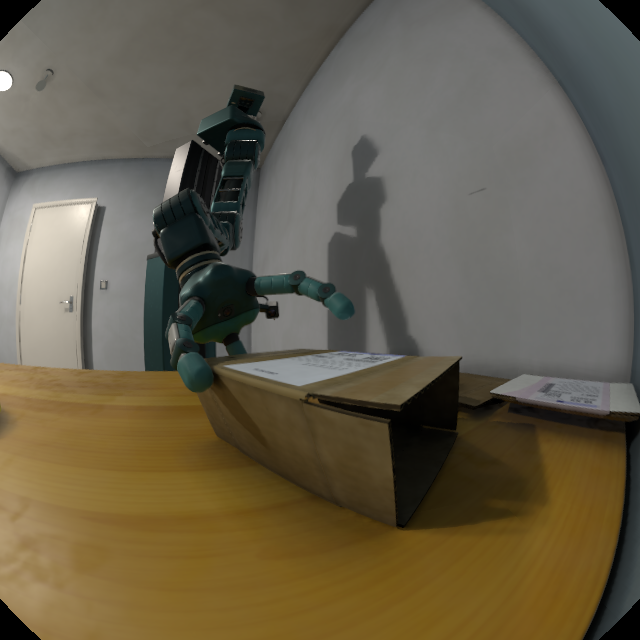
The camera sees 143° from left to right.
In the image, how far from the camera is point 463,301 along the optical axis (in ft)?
1.586

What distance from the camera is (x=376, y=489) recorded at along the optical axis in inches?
3.51

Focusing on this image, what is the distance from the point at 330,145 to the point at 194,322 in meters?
1.183

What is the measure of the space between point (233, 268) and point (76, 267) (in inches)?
101.61

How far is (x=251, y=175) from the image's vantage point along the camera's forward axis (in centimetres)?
64.1

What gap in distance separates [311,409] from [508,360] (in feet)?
1.510

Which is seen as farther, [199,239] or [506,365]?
[506,365]

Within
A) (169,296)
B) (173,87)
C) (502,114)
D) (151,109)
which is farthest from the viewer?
(151,109)

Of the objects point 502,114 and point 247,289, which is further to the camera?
point 502,114

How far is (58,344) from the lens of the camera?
1.475m

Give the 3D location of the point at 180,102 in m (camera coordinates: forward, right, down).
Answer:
(1.294, -1.114, -1.737)

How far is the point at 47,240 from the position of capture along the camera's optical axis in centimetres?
137.3

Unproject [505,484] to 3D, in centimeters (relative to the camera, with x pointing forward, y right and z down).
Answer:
(10.9, 11.9, 10.5)

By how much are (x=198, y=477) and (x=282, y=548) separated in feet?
0.267

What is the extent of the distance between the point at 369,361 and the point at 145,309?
0.711 meters

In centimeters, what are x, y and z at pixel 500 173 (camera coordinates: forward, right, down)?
(36.7, 36.6, -29.7)

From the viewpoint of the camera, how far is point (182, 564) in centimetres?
6.1

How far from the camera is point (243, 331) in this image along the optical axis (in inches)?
95.60

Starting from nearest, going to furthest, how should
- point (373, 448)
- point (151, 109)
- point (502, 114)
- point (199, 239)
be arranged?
point (373, 448) → point (199, 239) → point (502, 114) → point (151, 109)

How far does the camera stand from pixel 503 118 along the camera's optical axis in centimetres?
32.0

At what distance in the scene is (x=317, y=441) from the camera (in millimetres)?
101

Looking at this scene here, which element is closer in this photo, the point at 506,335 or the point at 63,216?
the point at 506,335

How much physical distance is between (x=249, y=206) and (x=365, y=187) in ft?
6.634
